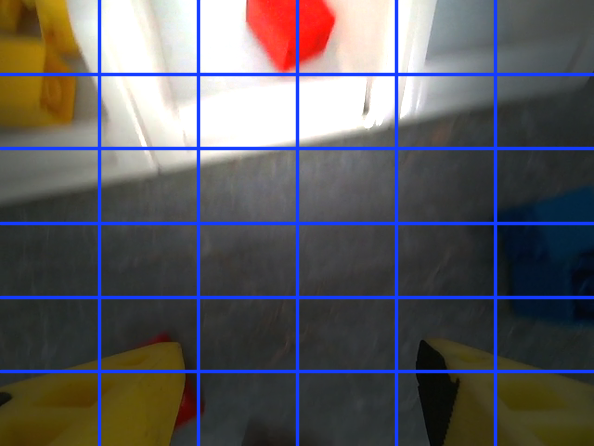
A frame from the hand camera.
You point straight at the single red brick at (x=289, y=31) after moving 0.5 centimeters to the left and 8.0 centimeters up.
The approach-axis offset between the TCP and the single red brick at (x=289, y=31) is 13.8 centimeters.
